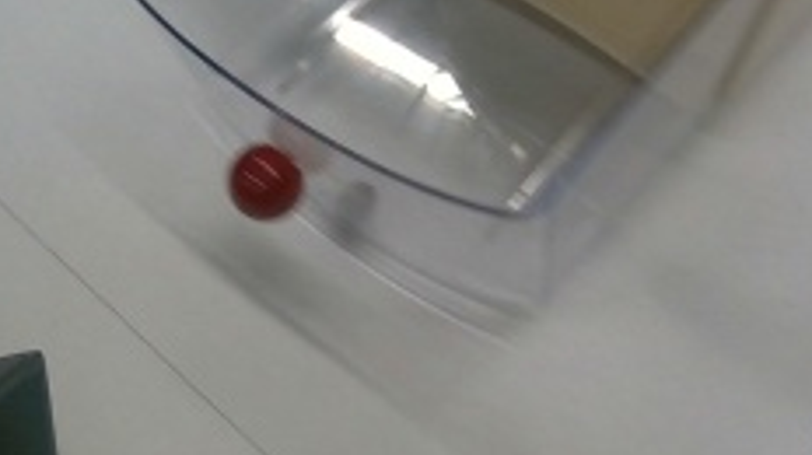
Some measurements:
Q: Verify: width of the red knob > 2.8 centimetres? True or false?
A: False
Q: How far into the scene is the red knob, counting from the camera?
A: 16.3 centimetres
